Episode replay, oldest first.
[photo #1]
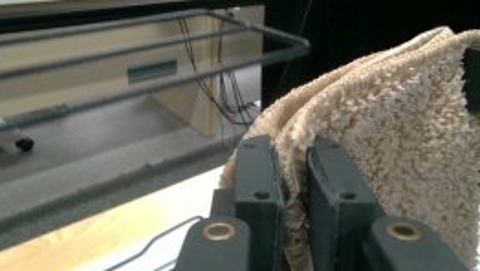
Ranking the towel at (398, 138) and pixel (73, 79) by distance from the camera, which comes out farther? pixel (73, 79)
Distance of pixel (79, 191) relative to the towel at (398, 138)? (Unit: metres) ~1.518m
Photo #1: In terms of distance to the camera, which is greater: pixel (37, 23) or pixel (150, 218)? pixel (37, 23)
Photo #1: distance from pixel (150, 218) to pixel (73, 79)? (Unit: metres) ~1.039m
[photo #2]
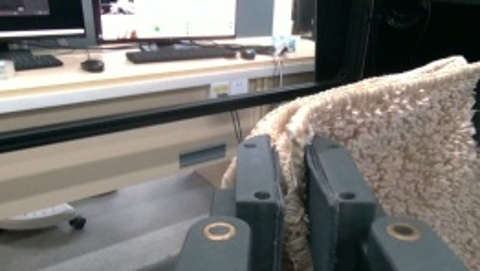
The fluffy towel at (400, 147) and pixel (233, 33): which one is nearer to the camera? the fluffy towel at (400, 147)
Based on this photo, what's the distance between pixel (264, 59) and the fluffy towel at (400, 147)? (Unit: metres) ~1.518m
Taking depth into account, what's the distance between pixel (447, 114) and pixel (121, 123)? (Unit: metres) ~0.945m
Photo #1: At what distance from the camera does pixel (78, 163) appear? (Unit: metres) ~1.632m
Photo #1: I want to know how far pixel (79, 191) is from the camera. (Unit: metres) ~1.488m
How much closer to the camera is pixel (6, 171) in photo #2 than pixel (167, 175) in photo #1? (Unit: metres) 0.381m
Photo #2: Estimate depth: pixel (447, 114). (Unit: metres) ~0.140m
